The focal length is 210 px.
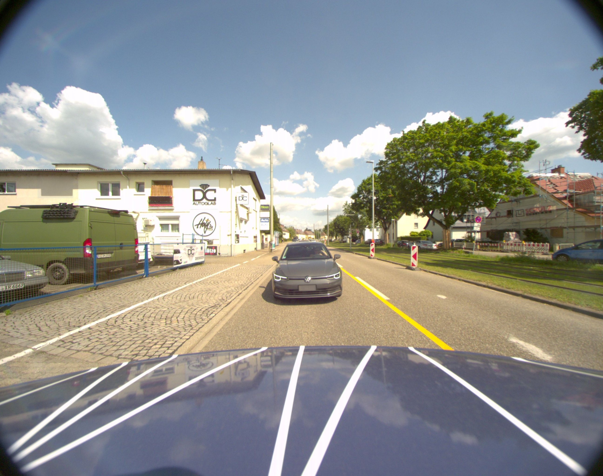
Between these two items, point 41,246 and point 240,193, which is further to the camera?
point 240,193

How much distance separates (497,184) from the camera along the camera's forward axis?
1859 cm

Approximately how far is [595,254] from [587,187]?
2149 cm

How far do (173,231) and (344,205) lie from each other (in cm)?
4528

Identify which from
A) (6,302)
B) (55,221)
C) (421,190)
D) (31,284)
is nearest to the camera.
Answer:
(6,302)

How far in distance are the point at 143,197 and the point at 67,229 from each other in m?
13.3

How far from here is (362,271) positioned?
10.5 m

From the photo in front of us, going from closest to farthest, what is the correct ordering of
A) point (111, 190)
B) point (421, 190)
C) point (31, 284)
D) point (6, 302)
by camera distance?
point (6, 302) < point (31, 284) < point (111, 190) < point (421, 190)

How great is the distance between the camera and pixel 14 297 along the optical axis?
4349 millimetres

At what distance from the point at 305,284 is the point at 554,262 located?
15.4m

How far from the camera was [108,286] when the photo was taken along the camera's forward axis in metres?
6.44

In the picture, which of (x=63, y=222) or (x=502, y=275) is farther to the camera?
(x=502, y=275)

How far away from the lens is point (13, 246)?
6649 mm

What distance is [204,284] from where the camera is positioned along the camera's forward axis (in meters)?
7.55

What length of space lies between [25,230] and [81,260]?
80.1 inches

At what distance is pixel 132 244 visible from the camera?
27.4ft

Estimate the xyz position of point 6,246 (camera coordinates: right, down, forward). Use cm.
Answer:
(-931, 19, 666)

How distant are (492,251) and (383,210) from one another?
15.7 metres

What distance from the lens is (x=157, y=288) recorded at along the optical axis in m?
6.98

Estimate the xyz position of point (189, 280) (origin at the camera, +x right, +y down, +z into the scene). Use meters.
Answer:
(-4.41, 1.57, 8.28)

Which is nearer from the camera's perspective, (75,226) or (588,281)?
(75,226)

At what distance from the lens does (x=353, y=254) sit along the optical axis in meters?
21.6

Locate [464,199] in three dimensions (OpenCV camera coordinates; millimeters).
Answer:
(17859, -4461, 23413)
